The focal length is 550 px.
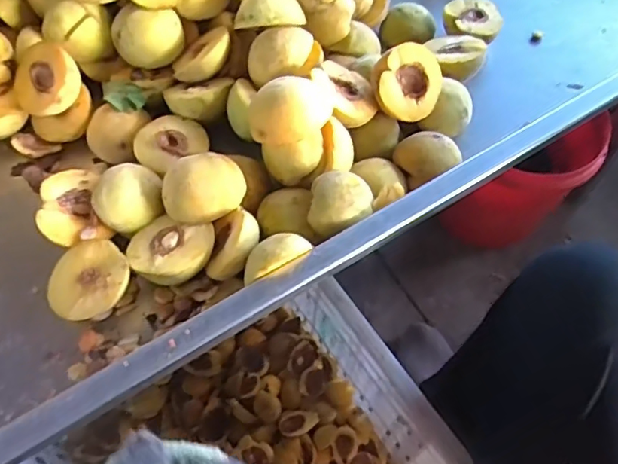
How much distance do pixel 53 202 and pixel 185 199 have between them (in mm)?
112

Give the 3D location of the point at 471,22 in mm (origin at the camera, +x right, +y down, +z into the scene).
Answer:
(183, -235, 604)

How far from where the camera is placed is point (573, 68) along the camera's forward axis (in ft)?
2.015

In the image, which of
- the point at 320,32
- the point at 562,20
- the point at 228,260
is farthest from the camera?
the point at 562,20

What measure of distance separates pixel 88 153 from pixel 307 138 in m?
0.226

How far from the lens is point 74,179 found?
0.477m

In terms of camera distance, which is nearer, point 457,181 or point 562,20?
point 457,181

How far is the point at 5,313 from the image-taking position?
1.500ft

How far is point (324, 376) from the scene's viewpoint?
0.700 metres

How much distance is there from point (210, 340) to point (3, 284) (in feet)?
0.666

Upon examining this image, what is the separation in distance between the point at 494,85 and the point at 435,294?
1.249 feet

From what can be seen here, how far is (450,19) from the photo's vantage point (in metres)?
0.609

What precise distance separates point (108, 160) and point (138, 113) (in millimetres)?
53

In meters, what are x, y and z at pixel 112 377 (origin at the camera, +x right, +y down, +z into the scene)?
(-0.132, 0.098, 0.379)

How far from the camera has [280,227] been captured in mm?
458

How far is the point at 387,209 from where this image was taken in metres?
0.442

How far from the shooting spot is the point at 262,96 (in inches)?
17.70

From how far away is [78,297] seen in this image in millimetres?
435

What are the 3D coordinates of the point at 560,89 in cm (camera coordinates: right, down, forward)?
(28.5, -16.2, 60.2)

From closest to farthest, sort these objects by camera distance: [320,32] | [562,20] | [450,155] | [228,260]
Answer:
1. [228,260]
2. [450,155]
3. [320,32]
4. [562,20]

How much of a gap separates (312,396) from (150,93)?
40.6cm

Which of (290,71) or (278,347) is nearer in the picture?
(290,71)

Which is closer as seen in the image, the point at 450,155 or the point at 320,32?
the point at 450,155
